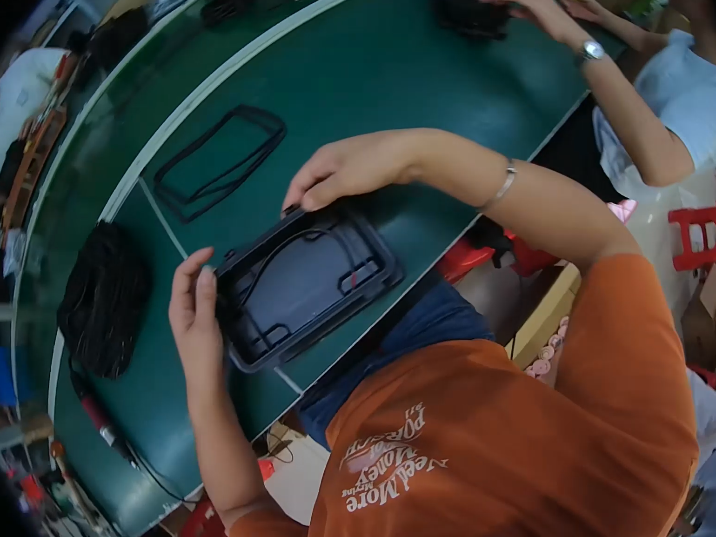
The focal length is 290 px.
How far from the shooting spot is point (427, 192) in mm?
300

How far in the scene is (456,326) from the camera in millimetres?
458

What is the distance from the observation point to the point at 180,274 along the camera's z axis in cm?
24.4

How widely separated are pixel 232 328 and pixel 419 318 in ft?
0.985

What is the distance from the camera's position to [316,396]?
1.577 feet

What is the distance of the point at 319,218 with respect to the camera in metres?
0.282

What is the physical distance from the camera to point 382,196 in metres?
0.298

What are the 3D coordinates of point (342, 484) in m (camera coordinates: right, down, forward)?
(-0.020, 0.210, 0.218)

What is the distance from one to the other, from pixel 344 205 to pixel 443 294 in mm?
299

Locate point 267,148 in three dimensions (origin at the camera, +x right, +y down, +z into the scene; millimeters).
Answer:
(-112, -145, 313)

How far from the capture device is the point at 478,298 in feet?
3.265

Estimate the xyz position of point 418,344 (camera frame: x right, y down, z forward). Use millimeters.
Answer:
(98, 125, 454)

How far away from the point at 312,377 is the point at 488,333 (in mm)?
336

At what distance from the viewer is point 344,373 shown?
0.479 m

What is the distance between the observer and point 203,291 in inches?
9.48
